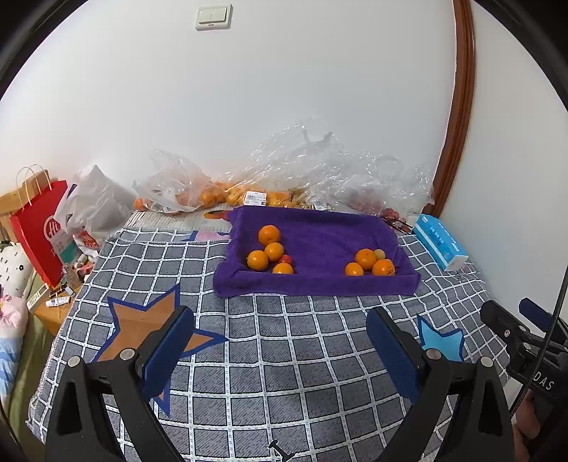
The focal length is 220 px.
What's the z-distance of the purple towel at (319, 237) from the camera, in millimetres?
~454 mm
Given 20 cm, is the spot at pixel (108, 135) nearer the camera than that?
No
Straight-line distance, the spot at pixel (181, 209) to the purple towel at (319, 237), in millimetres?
~307 mm
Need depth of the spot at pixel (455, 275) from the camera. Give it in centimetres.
~40.2 cm
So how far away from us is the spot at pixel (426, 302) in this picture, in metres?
~0.328 m
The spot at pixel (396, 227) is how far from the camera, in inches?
~20.4 in
